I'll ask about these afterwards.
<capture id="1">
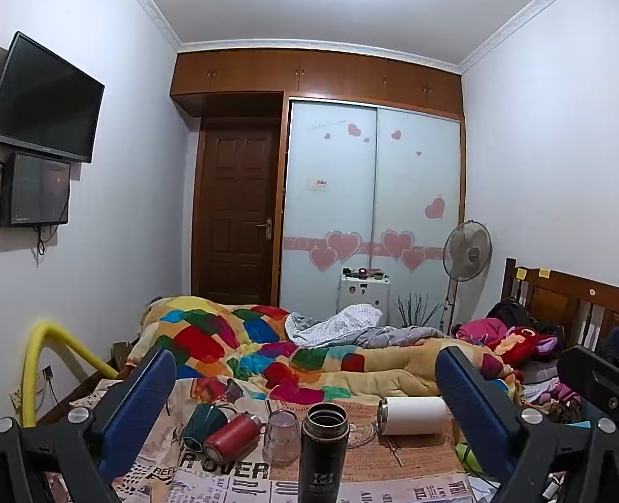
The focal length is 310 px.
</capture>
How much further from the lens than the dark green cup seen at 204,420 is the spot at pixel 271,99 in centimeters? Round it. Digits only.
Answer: 199
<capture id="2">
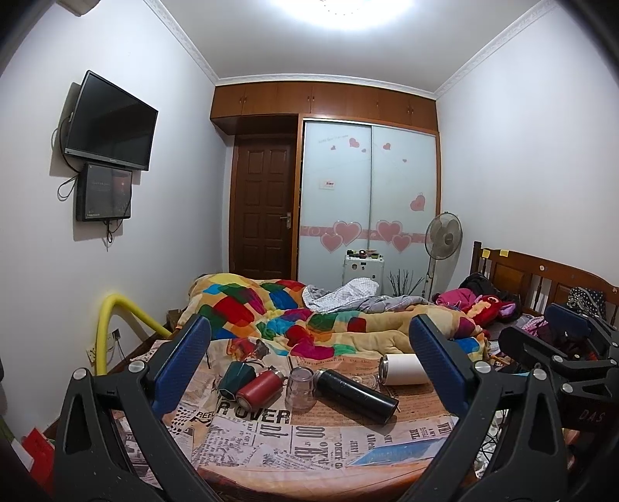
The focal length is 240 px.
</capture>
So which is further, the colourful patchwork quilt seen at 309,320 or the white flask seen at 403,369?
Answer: colourful patchwork quilt
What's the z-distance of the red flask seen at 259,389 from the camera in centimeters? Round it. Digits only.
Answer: 45
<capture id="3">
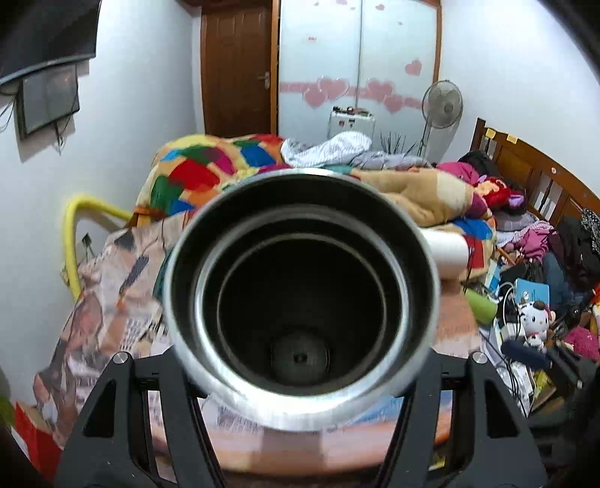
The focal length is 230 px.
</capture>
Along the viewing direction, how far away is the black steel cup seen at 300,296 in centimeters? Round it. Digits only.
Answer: 13
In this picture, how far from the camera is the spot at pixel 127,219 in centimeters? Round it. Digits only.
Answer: 118
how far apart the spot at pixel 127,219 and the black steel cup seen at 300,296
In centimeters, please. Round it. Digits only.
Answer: 154
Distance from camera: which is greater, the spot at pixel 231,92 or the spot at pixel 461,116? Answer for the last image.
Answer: spot at pixel 231,92
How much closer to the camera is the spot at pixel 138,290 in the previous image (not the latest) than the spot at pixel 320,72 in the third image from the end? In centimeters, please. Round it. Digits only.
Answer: 100
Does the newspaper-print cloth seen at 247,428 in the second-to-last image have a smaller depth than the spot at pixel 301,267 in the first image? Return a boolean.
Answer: true
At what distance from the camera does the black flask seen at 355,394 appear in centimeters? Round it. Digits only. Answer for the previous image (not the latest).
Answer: 44
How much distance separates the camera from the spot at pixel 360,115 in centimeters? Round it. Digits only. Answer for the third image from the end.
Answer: 241
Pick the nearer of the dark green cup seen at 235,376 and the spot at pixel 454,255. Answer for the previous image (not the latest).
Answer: dark green cup seen at 235,376
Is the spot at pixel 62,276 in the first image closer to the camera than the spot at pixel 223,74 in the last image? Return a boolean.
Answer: true
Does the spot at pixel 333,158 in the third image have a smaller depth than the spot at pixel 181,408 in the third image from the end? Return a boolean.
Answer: false
